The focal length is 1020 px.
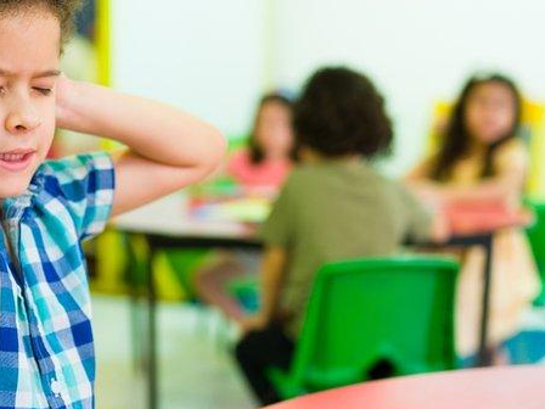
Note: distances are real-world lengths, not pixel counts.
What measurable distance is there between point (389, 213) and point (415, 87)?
3.24 meters

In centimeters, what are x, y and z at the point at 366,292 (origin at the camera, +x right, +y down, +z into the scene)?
(19, 18, 208)

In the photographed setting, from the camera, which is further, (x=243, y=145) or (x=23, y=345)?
(x=243, y=145)

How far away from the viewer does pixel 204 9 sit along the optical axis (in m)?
5.04

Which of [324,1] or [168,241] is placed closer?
[168,241]

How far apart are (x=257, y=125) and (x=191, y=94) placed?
3.81 ft

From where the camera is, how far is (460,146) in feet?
12.5

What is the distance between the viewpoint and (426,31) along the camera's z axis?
5573 millimetres

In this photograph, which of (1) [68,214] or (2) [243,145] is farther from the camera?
(2) [243,145]

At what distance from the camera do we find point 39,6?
0.99 metres

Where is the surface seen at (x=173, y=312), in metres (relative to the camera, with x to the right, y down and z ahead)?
(-0.44, 0.48, 4.57)

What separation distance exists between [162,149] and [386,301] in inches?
38.9

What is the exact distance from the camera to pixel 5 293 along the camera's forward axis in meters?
0.97

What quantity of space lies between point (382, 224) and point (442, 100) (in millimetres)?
3205

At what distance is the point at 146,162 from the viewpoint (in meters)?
1.24

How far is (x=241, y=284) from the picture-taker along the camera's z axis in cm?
337

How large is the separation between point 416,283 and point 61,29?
122 cm

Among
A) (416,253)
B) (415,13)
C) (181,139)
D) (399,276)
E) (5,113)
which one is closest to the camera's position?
(5,113)

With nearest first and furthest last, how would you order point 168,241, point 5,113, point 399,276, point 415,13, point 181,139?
point 5,113, point 181,139, point 399,276, point 168,241, point 415,13

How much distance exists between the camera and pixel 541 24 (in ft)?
17.5

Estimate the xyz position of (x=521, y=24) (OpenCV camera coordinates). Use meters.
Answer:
(1.25, -0.91, 5.37)

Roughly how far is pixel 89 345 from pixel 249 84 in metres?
4.57

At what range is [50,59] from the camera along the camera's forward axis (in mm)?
988
